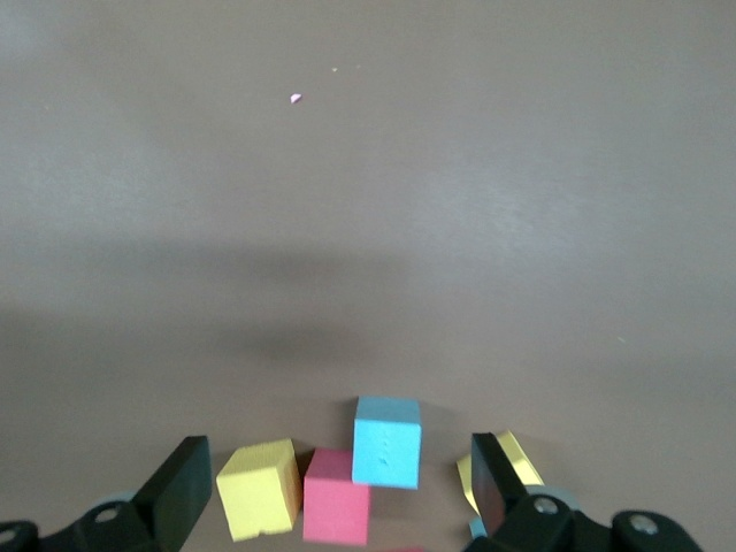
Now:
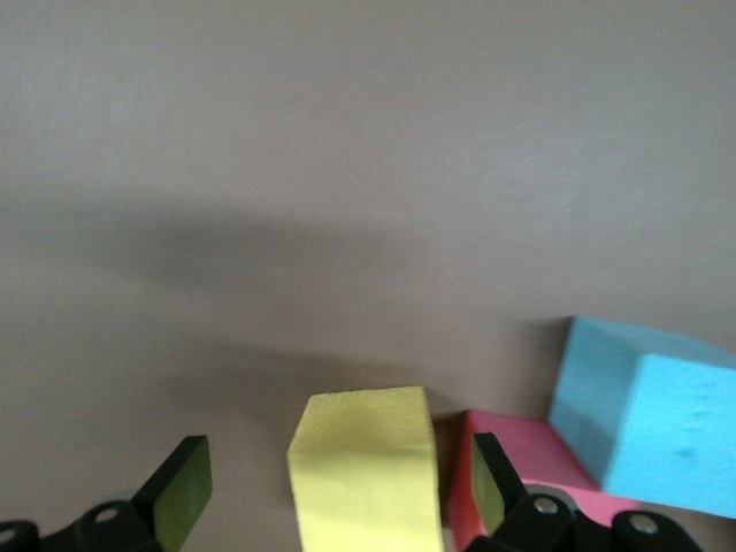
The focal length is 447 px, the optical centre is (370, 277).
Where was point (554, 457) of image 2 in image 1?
[342, 467]
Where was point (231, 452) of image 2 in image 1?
hidden
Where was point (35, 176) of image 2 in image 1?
[95, 356]
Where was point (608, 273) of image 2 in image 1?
[372, 373]
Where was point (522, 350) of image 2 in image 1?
[337, 415]
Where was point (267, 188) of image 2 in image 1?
[204, 351]
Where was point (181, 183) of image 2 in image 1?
[164, 352]
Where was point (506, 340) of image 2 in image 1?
[328, 411]
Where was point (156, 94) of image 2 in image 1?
[148, 314]
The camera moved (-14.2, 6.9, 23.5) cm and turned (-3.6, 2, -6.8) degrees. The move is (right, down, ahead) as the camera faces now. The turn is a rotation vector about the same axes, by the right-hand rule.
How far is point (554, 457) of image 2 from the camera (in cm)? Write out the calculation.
Match in image 1: (342, 467)
Lens distortion: small
Without the rotation = (342, 467) rotated by (3.6, -2, 6.8) degrees = (307, 430)
Disparity in x = 307 - 554 = -247 px
Pixels from centre = 307 - 370 = -63 px
Depth = (focal length * move right - pixels from centre * move ahead) / disparity = (447 * (-14.2) - (-63) * 23.5) / (-247) = (-6347.4 - (-1480.5)) / (-247) = -4866.9 / (-247) = 19.7 cm
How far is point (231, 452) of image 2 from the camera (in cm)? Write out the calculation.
Match in image 1: hidden, so can't triangulate
Estimated depth ~ 24.0 cm
